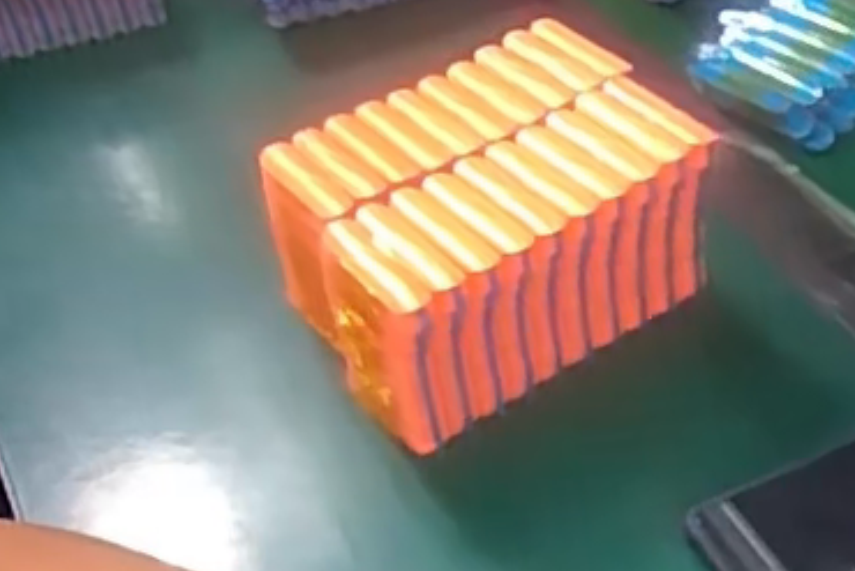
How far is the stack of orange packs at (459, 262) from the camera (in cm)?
57.8
